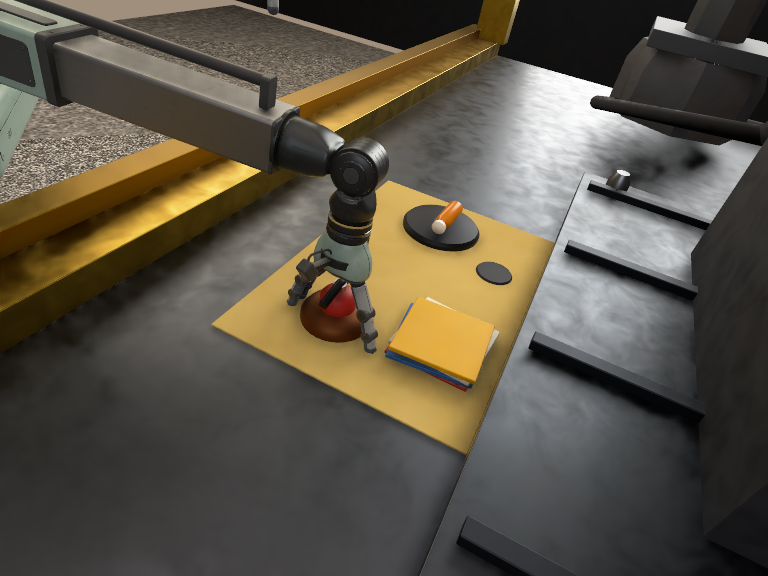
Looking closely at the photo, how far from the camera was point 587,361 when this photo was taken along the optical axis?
67.8 centimetres

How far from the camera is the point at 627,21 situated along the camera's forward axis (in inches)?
173.21

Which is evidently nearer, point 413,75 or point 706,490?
point 706,490

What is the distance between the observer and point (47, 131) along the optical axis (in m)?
2.744

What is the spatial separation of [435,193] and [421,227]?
0.199m

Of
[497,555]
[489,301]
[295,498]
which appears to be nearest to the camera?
[497,555]

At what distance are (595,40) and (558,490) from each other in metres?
5.058

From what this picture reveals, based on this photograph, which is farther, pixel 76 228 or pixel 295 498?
pixel 76 228

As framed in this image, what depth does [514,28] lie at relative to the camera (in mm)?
4816

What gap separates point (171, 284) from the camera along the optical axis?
0.779 m

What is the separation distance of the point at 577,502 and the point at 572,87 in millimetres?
2012

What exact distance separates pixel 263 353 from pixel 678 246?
33.59 inches

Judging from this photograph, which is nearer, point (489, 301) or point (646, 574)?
point (646, 574)

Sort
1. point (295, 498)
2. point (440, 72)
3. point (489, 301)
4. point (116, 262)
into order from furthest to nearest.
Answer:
point (440, 72)
point (489, 301)
point (116, 262)
point (295, 498)

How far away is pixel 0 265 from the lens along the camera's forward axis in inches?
26.24

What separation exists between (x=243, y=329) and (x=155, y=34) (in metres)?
4.723

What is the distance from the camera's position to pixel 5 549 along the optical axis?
1.524ft

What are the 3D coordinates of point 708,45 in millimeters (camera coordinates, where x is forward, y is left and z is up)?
(1468, -955, 714)

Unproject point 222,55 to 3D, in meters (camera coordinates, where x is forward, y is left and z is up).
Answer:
(4.262, 1.381, 1.988)

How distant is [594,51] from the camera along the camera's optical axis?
4624 millimetres

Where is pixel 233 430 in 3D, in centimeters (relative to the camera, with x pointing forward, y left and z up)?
(59.8, 18.1, -17.1)

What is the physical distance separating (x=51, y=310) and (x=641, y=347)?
0.840m

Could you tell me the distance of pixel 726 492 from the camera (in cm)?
51.4
